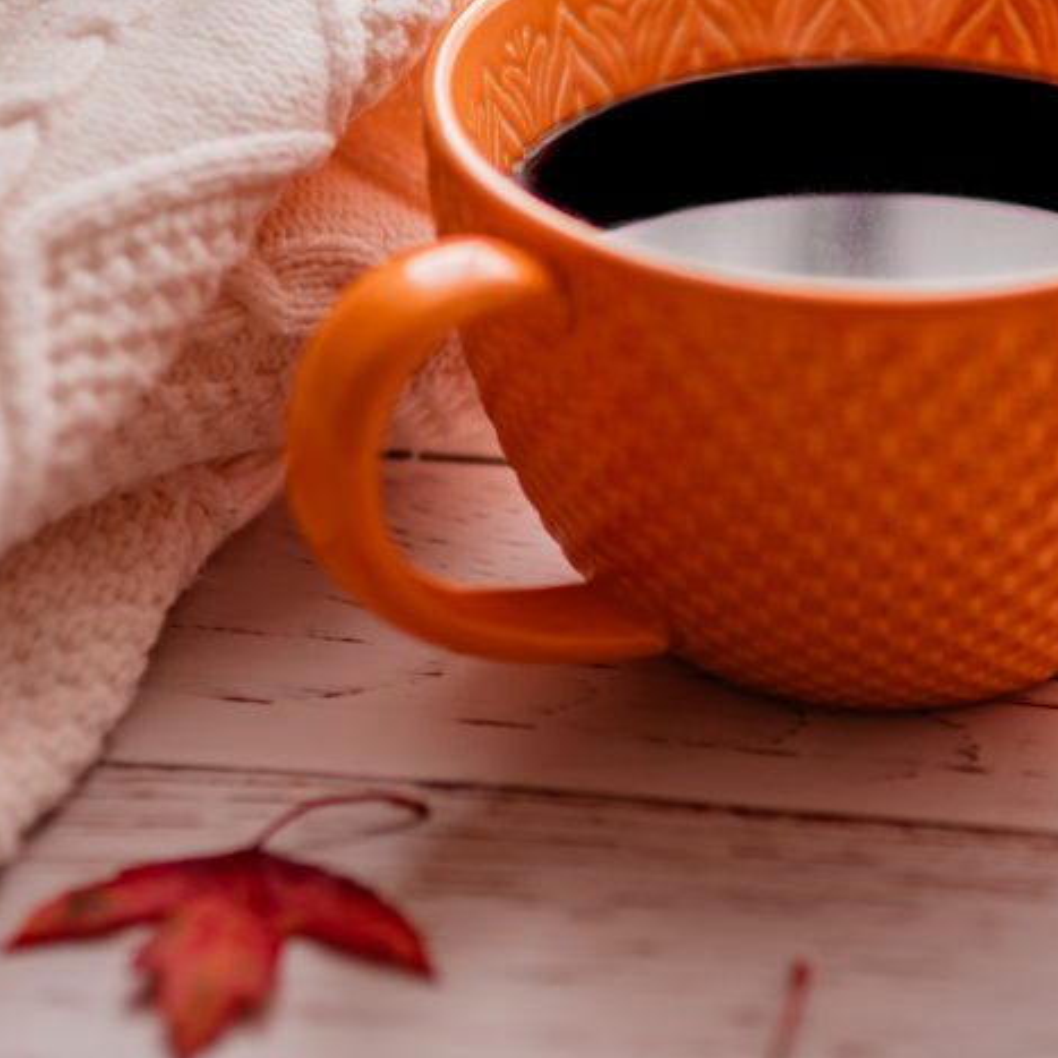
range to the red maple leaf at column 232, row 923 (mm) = 400
